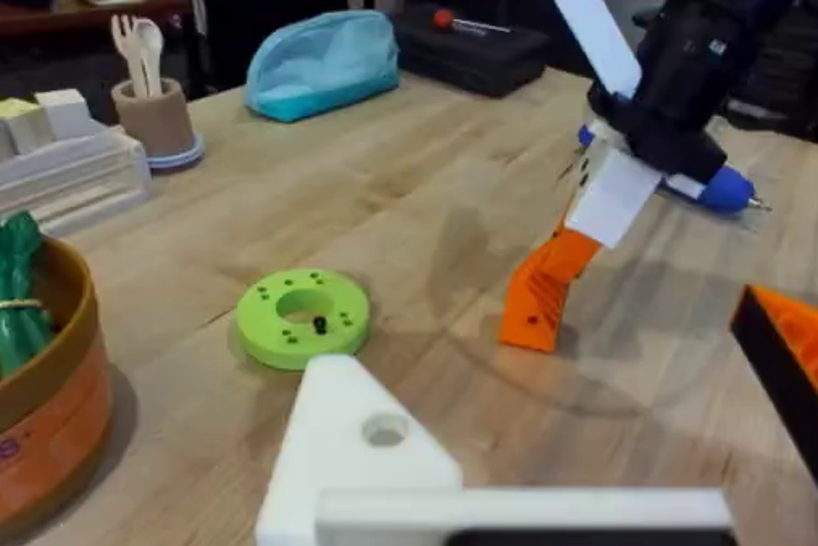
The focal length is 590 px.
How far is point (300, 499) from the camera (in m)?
0.098
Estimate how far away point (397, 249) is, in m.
0.499
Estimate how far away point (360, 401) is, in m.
0.120
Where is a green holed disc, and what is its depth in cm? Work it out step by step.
Location: (304, 309)
Edge pixels: (237, 319), (368, 319)
Span in the image = 368 − 237 = 131 px
True span ≈ 8.4 cm
Depth = focal length × true span / span in the image = 590 × 8.4 / 131 = 37.8 cm
